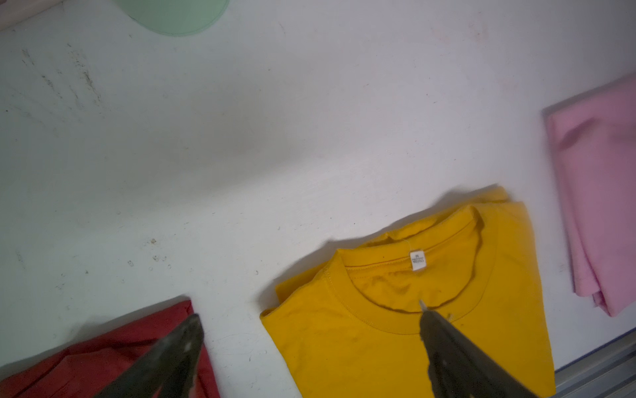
Counting only the direction the gripper points, the red cloth at (74, 373) is ahead of the jaw tips by 3.8 centimetres.
Counting only the direction the gripper points, the yellow t-shirt at (343, 328) is ahead of the jaw tips by 7.8 centimetres.
Laterally, the yellow t-shirt at (343, 328) lies away from the gripper tips by 2.8 centimetres right.
The lateral correction needed for the red cloth at (74, 373) is to the left.
